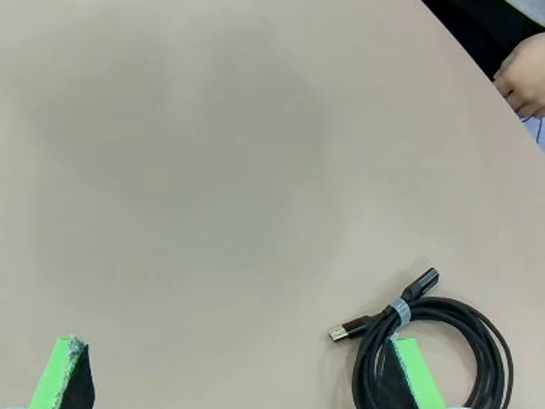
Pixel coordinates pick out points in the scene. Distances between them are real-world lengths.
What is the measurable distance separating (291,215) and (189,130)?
0.116 metres

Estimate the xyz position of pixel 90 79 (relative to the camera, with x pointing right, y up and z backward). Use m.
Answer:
(-0.167, 0.118, -0.452)

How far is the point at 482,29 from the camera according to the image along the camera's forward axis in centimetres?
62.5

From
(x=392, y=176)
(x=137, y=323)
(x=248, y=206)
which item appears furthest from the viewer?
(x=392, y=176)

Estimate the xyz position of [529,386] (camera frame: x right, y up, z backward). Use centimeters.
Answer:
(22.9, -15.5, -39.7)

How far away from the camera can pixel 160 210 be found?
16.23 inches

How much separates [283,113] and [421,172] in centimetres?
13.6

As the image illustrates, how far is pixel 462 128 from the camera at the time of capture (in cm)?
48.5

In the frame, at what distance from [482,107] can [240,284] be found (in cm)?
30.9

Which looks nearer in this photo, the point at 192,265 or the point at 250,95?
the point at 192,265

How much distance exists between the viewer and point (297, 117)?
46.3 cm

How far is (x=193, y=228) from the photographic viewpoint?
410 mm

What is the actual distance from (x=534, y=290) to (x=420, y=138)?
0.578 ft

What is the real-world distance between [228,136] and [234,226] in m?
0.084

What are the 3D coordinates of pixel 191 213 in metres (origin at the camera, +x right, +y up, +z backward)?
(-0.065, -0.007, -0.414)

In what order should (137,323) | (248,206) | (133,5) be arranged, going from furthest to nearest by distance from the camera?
(133,5), (248,206), (137,323)

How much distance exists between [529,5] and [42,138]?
57.3cm

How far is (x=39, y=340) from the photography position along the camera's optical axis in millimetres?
359

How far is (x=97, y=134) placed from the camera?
1.413 feet

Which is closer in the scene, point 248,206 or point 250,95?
point 248,206

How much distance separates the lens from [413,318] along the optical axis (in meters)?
0.400

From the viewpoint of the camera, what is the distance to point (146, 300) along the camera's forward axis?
1.257 feet
